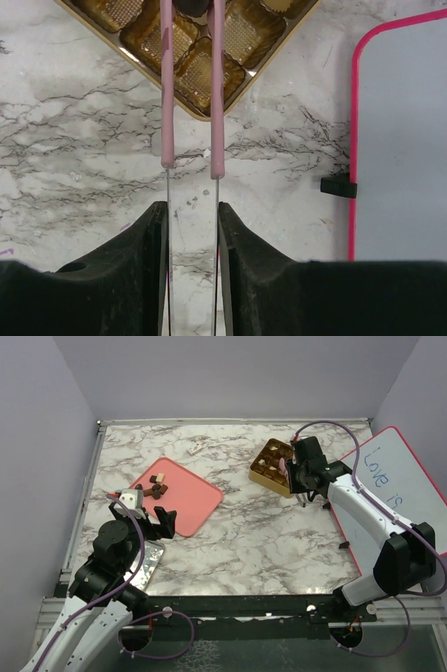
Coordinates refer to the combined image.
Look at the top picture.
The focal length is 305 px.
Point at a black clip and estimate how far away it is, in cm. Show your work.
Position in the image: (336, 185)
Opposite edges: (321, 182), (357, 186)
Size in pixels = sqrt((357 - 321)^2 + (186 - 182)^2) = 36 px
True size ≈ 3.0 cm
Depth = focal length * true size / size in pixels = 305 * 3.0 / 36 = 25.4 cm
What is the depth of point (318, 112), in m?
0.277
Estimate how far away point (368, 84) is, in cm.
24.4
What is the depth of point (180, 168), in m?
0.281
